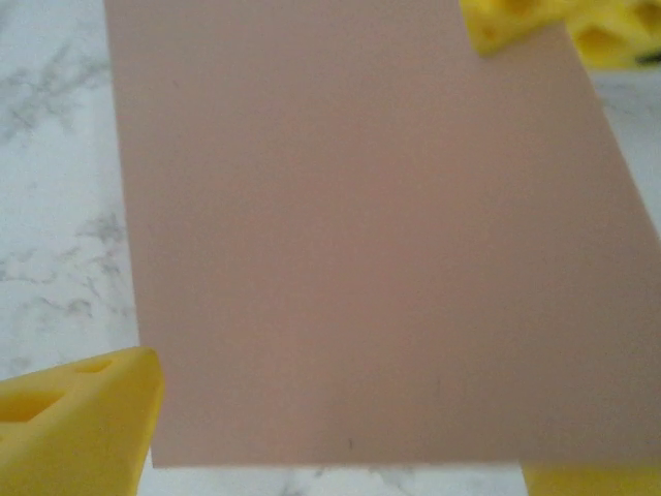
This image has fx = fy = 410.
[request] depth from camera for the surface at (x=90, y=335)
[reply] Roughly 26.3 centimeters.
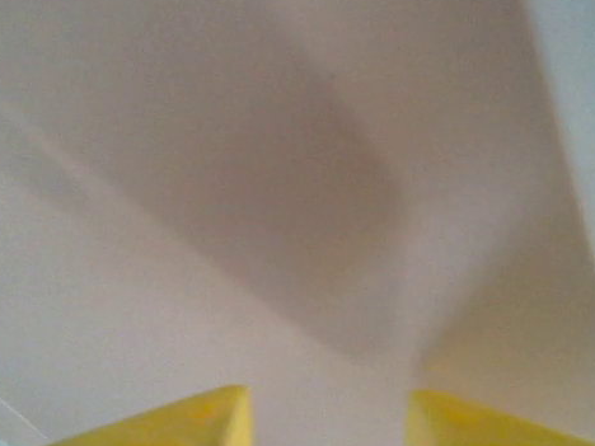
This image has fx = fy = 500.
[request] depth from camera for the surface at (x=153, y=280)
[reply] Roughly 11.1 centimeters.
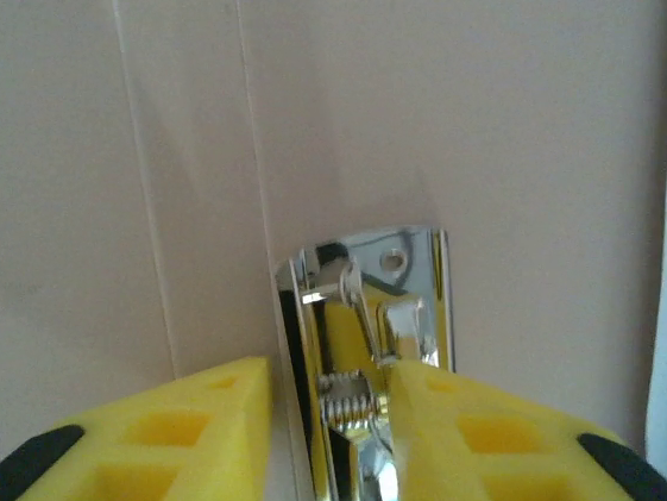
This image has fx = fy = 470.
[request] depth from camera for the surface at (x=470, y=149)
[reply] Roughly 9.5 centimeters.
